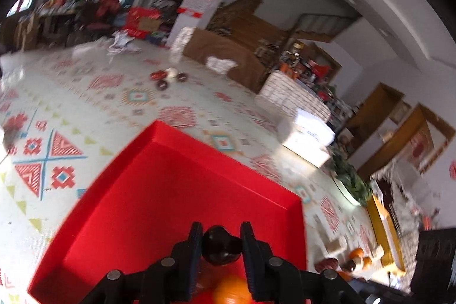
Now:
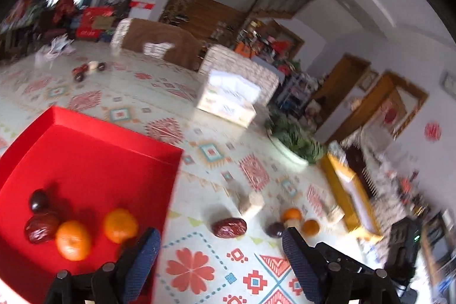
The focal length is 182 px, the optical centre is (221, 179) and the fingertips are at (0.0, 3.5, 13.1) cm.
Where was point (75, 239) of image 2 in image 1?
[243, 296]
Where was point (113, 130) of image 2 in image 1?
[239, 168]
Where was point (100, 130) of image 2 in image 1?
[221, 164]
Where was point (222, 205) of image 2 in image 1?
[318, 246]
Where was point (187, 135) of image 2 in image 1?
[284, 175]
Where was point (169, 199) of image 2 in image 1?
[305, 248]
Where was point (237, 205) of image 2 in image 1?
[325, 246]
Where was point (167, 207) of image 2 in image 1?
[305, 255]
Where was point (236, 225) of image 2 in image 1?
[334, 264]
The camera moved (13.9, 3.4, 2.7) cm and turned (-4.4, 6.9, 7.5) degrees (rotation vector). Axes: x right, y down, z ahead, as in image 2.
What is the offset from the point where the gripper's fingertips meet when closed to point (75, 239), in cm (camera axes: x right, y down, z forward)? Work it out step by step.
Match in image 1: (243, 296)
Lens distortion: too large to triangulate
Depth by eye ≈ 11.1 cm
Right of the camera ≈ -12.5 cm
Down from the camera ≈ 5.1 cm
Offset = (right, down, depth) - fingertips = (-12.5, 5.1, 11.1) - (0.0, 3.5, 13.1) = (-12.5, 1.6, -2.0) cm
Is that point where the fingertips would close? no
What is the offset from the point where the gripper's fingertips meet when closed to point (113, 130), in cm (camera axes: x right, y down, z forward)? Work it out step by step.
Match in image 1: (239, 168)
Lens distortion: too large to triangulate
Depth by eye ≈ 21.1 cm
Right of the camera ≈ -14.9 cm
Down from the camera ≈ -6.8 cm
Offset = (right, down, depth) - fingertips = (-14.9, -6.8, 21.1) - (0.0, 3.5, 13.1) = (-14.9, -10.3, 8.0) cm
Is that point where the fingertips would close? no
